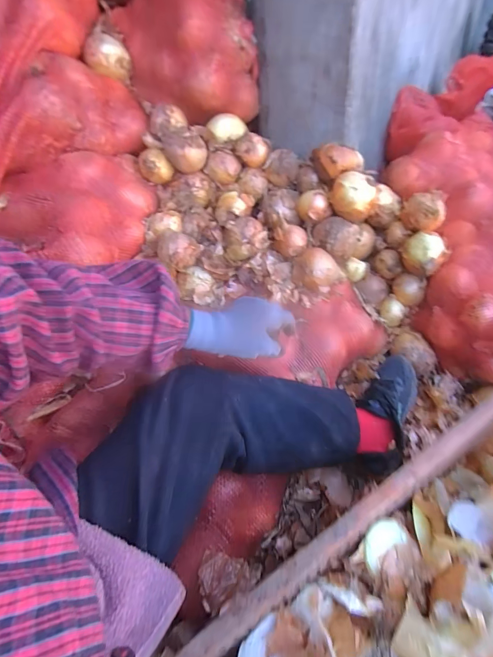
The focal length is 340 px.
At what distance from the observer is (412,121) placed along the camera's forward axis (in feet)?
3.025

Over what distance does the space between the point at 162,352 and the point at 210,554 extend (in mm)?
325

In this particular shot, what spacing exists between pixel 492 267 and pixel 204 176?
25.79 inches

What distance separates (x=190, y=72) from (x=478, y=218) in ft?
2.351

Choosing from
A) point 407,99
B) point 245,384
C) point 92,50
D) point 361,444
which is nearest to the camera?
point 245,384

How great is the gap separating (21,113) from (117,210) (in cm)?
21.5

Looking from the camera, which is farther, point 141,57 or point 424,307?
point 141,57

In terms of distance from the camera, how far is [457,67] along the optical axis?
50.53 inches

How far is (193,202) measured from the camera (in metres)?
0.795

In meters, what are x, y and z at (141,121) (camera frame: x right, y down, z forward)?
(-0.225, -0.468, 0.781)

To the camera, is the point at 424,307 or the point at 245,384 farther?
the point at 424,307

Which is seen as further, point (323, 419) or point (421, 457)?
point (323, 419)

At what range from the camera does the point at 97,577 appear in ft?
1.153

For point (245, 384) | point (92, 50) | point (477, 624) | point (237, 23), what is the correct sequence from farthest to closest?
point (92, 50) > point (237, 23) > point (245, 384) > point (477, 624)

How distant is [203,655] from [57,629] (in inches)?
6.60

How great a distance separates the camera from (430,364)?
70.2cm

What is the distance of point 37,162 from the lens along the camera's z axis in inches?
27.88

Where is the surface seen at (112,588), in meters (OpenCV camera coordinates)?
(-0.121, 0.246, 0.348)

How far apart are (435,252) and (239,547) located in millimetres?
643

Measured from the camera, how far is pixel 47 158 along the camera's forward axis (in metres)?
0.715

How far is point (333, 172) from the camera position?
0.691 metres

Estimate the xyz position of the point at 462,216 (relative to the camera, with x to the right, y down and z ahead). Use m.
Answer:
(0.508, -0.260, 0.717)

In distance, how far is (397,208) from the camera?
2.411ft
